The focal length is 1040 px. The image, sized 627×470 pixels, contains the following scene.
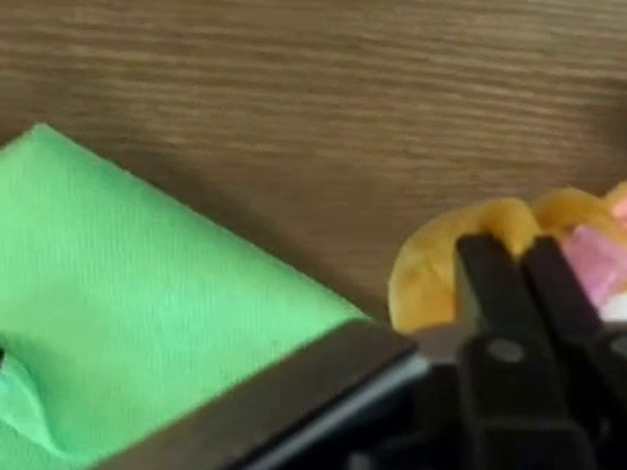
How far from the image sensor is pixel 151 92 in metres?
0.35

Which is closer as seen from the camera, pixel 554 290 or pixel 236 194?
pixel 554 290

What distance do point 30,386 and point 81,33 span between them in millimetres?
118

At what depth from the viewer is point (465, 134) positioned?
1.185 feet

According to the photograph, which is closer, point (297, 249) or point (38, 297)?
point (38, 297)

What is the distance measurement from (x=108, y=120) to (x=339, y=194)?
0.08 meters

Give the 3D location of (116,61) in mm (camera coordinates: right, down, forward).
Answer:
(-66, -59, 350)

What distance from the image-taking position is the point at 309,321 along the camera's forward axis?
36.9 centimetres

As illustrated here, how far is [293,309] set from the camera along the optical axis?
0.37 metres

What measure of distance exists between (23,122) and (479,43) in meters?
0.16

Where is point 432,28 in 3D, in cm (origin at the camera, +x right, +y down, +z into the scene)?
(4.1, -7.1, 35.0)

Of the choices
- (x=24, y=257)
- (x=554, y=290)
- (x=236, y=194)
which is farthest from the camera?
(x=236, y=194)

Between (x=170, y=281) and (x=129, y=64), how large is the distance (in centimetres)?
7.5

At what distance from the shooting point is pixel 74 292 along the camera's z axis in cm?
34.6

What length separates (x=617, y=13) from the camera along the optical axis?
0.35 metres

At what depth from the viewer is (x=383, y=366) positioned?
115 mm

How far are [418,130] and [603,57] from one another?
0.227 ft

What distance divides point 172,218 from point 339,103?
0.07m

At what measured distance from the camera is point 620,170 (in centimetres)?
36.7

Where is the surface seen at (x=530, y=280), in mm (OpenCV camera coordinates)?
(32, 7, 150)

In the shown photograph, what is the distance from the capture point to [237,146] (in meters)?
0.36

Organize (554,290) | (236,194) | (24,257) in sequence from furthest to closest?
(236,194) → (24,257) → (554,290)
